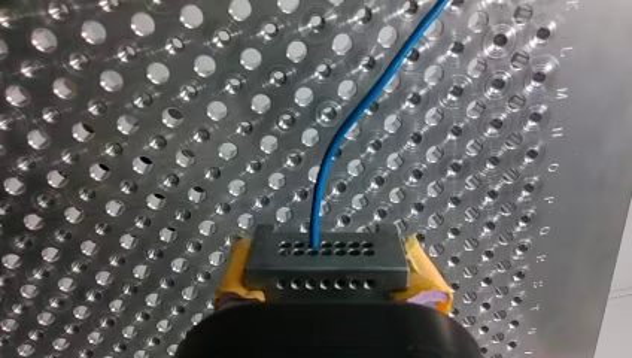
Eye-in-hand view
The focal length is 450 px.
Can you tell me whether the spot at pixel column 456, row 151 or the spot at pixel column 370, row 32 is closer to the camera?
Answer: the spot at pixel column 370, row 32
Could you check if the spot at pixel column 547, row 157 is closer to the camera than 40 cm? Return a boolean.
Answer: true
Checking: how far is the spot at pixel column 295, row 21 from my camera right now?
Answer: 18.9 cm
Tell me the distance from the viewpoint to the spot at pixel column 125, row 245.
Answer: 23.2 cm
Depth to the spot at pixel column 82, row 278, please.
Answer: 23.8 cm
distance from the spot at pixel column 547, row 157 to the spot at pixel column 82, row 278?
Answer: 25.1 cm
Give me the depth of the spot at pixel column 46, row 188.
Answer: 21.2 cm
